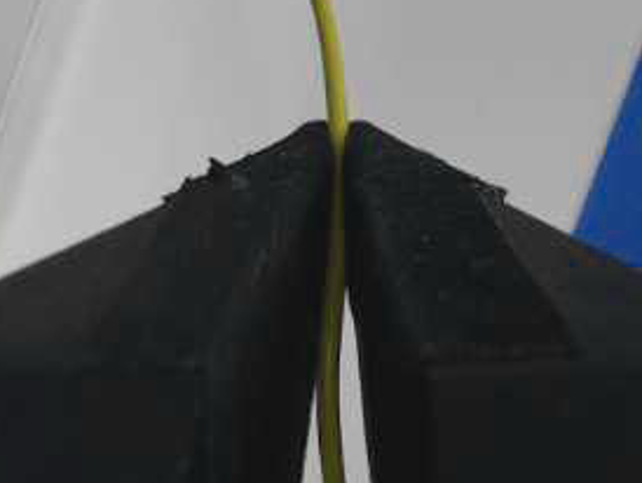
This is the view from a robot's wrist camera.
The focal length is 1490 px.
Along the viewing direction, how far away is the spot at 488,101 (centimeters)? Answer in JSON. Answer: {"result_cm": 21.9}
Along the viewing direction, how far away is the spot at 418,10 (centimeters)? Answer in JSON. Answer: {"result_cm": 21.5}
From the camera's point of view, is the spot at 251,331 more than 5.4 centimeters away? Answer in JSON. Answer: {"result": true}
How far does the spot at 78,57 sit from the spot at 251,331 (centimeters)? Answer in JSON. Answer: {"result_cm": 12.0}
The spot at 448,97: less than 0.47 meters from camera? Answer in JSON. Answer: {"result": true}
